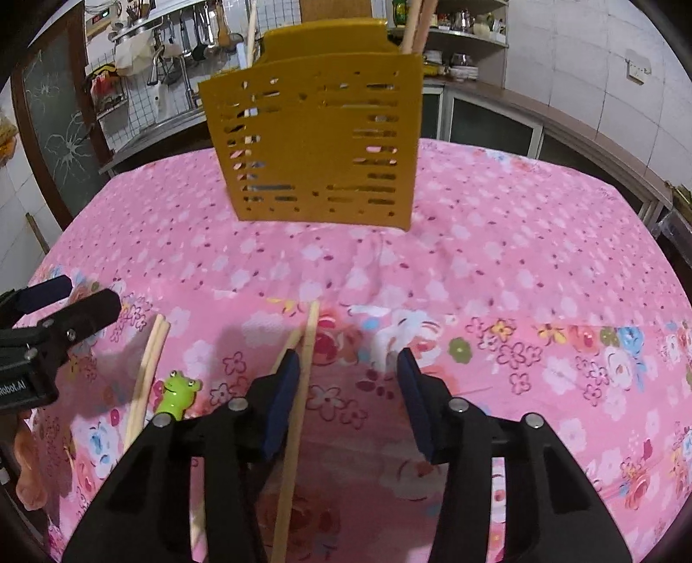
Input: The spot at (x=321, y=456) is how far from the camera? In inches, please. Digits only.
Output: 4.0
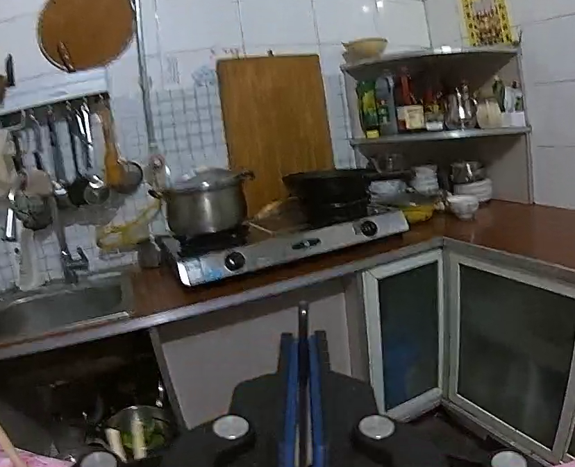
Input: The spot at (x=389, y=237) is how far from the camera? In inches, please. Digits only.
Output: 52.3
